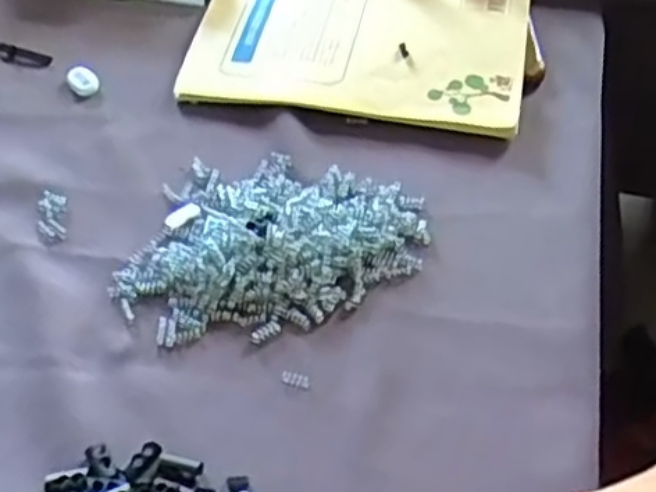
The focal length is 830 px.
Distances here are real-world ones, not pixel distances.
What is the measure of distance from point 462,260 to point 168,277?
0.494 ft

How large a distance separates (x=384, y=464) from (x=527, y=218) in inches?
6.28

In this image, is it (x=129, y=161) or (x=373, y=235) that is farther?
(x=129, y=161)

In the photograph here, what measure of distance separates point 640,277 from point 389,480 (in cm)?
61.2

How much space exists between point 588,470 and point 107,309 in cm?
24.5

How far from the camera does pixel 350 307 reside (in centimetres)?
42.3

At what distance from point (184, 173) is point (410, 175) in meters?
0.128

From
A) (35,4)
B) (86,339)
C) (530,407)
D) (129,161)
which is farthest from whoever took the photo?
(35,4)

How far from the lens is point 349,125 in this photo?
49.8 centimetres

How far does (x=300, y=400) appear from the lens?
0.396 meters

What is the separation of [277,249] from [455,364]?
0.107 m

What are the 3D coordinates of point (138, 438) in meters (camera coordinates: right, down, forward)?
(-0.083, 0.085, 0.391)

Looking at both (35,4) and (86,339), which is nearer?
(86,339)

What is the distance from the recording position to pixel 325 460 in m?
0.379

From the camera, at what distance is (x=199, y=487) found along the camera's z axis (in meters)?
0.375

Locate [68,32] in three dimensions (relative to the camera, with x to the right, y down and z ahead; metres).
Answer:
(-0.168, -0.141, 0.567)

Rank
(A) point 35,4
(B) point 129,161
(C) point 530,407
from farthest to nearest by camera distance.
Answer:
(A) point 35,4 → (B) point 129,161 → (C) point 530,407

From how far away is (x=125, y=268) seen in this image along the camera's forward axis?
17.48 inches

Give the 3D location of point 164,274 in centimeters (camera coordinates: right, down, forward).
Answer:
(-8.1, 1.4, 43.9)

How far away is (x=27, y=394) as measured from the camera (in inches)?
16.19

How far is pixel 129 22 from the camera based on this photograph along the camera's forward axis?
57.4cm

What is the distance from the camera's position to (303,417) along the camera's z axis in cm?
39.1

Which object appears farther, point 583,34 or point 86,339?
point 583,34
